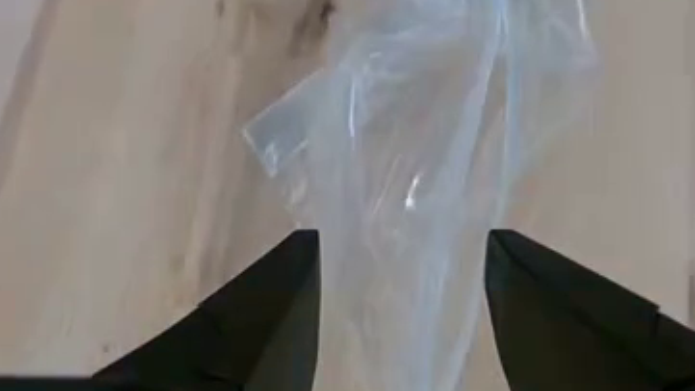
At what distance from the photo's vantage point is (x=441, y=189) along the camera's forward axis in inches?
9.02

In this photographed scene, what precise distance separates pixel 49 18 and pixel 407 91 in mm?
167

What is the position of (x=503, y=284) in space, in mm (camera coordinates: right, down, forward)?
(23, 13, 94)

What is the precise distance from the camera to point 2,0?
28.0 centimetres

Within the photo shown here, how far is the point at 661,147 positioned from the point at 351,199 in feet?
0.364

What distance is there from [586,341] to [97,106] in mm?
237

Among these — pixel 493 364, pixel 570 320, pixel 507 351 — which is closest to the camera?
pixel 570 320

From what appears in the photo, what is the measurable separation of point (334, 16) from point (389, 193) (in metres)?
0.079

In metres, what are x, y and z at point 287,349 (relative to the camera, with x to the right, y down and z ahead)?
(-0.007, 0.019, 0.078)

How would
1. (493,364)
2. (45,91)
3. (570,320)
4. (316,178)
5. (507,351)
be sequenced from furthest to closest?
(45,91)
(316,178)
(493,364)
(507,351)
(570,320)

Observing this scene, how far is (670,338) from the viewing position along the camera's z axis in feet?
0.223

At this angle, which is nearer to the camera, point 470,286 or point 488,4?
point 470,286

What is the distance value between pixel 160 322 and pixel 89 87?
10.6 cm

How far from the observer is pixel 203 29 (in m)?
0.260

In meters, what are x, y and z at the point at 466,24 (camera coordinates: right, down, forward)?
(0.047, -0.068, 0.242)

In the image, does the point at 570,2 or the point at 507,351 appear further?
the point at 570,2

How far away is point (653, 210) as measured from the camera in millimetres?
216

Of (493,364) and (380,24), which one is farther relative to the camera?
(380,24)

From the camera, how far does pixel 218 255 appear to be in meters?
0.236

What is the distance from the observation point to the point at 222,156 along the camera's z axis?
9.66 inches

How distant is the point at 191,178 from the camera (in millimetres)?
245

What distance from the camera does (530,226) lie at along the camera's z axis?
22.1 centimetres
